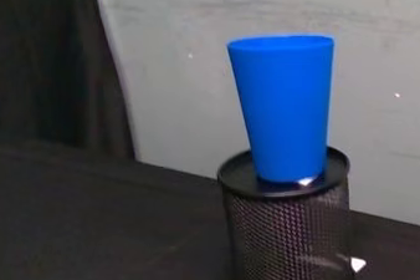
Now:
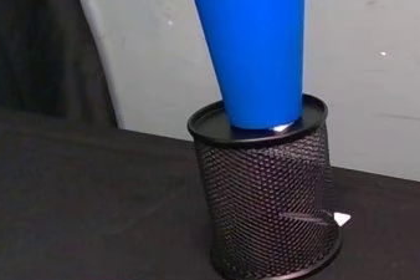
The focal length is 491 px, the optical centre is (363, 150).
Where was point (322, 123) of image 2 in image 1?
[344, 178]
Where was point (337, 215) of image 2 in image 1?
[353, 261]
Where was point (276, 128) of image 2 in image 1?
[301, 181]
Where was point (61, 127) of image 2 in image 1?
[85, 159]
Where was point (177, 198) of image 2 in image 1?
[197, 237]
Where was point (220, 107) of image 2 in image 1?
[248, 157]
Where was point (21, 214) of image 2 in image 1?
[48, 248]
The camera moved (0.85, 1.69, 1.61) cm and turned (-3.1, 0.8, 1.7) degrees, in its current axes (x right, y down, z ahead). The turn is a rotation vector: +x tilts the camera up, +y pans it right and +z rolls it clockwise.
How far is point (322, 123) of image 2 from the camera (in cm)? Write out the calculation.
Same point in image 1: (344, 178)
Lens distortion: small
With the camera's turn undone = (344, 178) rotated by (3.1, -0.8, -1.7) degrees = (338, 152)
Parallax in y = 152 − 123 = 29 px
Pixels from centre = 152 − 150 = 2 px
Depth = (focal length × move down − pixels from centre × move ahead) / parallax = (491 × 1.69 − 2 × 1.61) / 29 = (829.79 − 3.22) / 29 = 826.57 / 29 = 28.5 cm
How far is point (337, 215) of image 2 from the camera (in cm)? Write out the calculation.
Same point in image 1: (353, 261)
Lens distortion: small
With the camera's turn undone = (353, 261) rotated by (3.1, -0.8, -1.7) degrees = (349, 234)
Parallax in y = 234 − 215 = 19 px
Pixels from centre = 234 − 150 = 84 px
Depth = (focal length × move down − pixels from centre × move ahead) / parallax = (491 × 1.69 − 84 × 1.61) / 19 = (829.79 − 135.24) / 19 = 694.55 / 19 = 36.6 cm
